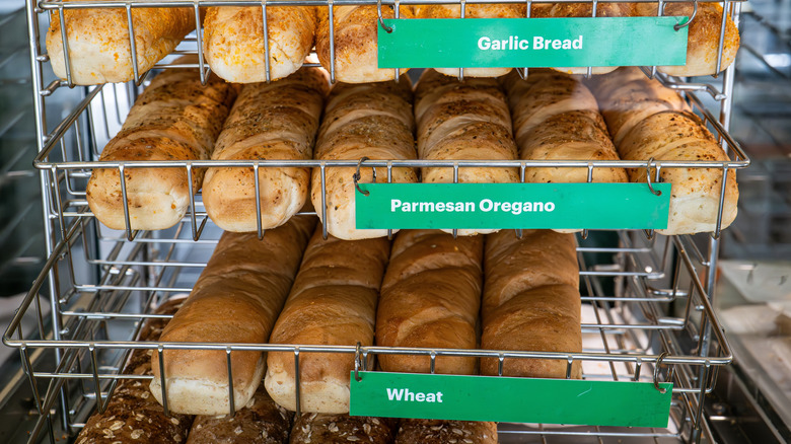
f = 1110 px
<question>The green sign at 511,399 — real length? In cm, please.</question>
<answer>21.0 cm</answer>
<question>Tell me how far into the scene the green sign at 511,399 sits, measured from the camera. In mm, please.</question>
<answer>735 mm</answer>
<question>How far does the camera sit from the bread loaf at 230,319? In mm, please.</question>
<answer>789 mm</answer>
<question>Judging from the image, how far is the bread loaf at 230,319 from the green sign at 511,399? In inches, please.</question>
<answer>8.2 in</answer>
